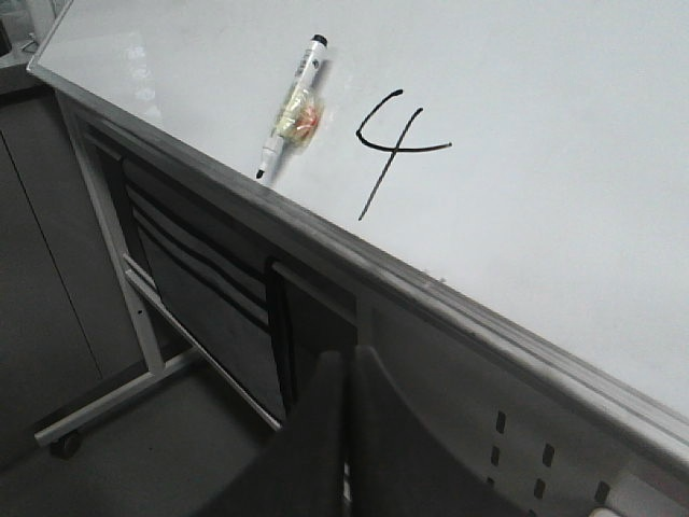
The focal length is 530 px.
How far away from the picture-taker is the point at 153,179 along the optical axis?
0.76m

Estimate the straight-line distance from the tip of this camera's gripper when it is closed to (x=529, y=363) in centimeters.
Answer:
19.7

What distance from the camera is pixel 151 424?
1325 millimetres

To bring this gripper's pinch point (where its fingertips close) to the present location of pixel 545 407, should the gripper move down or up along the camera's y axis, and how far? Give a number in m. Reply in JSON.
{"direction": "down", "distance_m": 0.077}

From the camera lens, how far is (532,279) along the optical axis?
30.4 cm

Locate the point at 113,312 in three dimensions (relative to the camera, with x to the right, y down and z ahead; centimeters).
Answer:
(-54.5, 15.1, 122.7)

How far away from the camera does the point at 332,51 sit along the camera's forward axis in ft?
1.52

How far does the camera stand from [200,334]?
89.7 centimetres

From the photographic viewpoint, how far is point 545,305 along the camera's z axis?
0.29 metres

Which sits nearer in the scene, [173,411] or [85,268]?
[85,268]

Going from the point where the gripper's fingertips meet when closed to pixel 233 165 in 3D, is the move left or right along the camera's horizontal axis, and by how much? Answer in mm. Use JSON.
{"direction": "left", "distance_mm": 108}

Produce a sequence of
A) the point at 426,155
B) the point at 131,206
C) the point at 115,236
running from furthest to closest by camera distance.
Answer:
the point at 115,236
the point at 131,206
the point at 426,155

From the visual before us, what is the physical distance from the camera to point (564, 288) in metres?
0.29

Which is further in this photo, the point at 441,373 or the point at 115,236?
the point at 115,236

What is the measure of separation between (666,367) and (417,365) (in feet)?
0.72

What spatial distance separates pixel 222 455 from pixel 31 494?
422 millimetres

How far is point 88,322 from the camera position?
119.7 cm

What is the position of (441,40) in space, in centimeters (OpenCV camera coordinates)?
(7.0, -15.6, 40.0)

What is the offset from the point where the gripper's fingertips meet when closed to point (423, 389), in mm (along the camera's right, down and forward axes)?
(64, 92, 344)

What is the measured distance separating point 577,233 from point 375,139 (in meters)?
0.17

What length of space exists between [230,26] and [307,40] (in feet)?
0.41

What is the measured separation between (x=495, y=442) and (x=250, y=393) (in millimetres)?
499

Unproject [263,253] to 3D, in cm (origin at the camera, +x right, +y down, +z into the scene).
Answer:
(-9.6, 0.7, 58.6)

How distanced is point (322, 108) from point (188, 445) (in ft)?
3.54

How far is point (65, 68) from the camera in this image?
779 mm

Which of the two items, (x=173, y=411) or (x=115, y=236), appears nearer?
(x=115, y=236)

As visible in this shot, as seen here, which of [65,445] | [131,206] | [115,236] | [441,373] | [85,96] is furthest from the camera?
[65,445]
